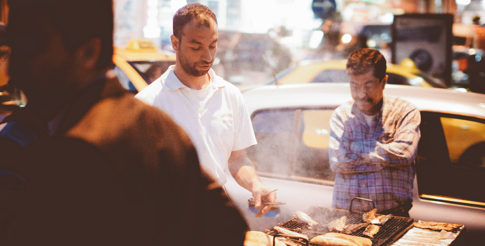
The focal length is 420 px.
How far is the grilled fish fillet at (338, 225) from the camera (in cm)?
225.4
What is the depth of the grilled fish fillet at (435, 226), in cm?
234.4
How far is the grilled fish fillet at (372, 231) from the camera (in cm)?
216.0
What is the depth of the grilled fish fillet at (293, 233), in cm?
207.4
